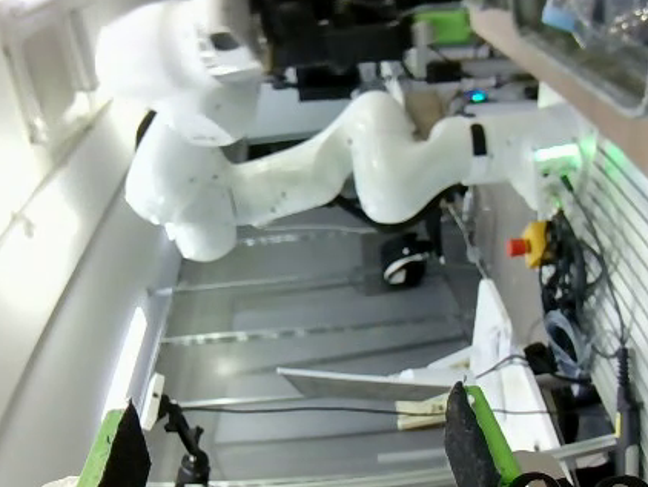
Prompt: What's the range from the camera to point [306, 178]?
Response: 90.5 cm

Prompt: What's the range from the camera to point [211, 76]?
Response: 45.3 cm

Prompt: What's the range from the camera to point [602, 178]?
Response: 83.1 cm

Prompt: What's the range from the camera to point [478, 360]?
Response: 130.6 cm

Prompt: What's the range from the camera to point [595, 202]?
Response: 86.6 cm

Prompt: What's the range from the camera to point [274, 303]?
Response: 443.3 cm

